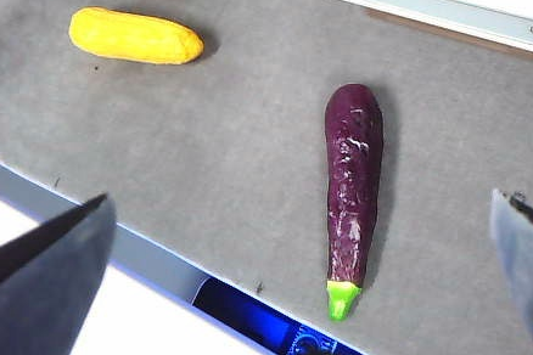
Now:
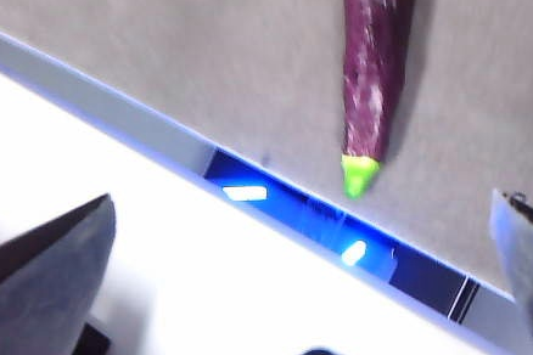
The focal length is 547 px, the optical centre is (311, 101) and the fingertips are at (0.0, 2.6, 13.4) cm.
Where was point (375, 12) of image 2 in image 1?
[352, 157]
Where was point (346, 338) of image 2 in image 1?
out of view
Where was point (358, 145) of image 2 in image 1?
[341, 271]
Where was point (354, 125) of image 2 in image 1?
[338, 254]
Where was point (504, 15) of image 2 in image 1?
[453, 161]
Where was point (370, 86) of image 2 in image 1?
[350, 220]
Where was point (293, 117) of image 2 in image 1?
[284, 249]
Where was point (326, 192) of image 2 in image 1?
[313, 318]
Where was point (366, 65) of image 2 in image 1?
[347, 202]
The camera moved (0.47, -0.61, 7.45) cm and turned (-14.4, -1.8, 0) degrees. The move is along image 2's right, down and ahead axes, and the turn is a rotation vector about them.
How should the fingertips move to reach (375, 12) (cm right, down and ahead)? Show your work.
In image 1: (352, 157)
Lens distortion: small
Without the rotation = (352, 157) rotated by (14.4, 1.8, 0) degrees = (370, 19)
Disparity in y = 19 - 12 = 7 px, too small to triangulate
Depth by eye ≈ 30.9 cm
Right of the camera = (x - centre x) · depth / focal length = (375 - 311) · 30.9 / 547 = 3.6 cm
Down from the camera = (y - centre y) · depth / focal length = (12 - 101) · 30.9 / 547 = -5.0 cm
Offset = (right, down, depth) - fingertips = (3.6, -5.0, 30.9) - (0.0, 2.6, 13.4) = (3.6, -7.6, 17.5) cm
Between the fingers? no
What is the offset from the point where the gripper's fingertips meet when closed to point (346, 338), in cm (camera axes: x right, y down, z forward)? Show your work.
In image 1: out of view, so can't triangulate
Depth by eye ≈ 34.5 cm
Right of the camera = (x - centre x) · depth / focal length = (346 - 311) · 34.5 / 547 = 2.2 cm
Down from the camera = (y - centre y) · depth / focal length = (338 - 101) · 34.5 / 547 = 14.9 cm
Offset = (right, down, depth) - fingertips = (2.2, 14.9, 34.5) - (0.0, 2.6, 13.4) = (2.2, 12.3, 21.1) cm
Between the fingers? no
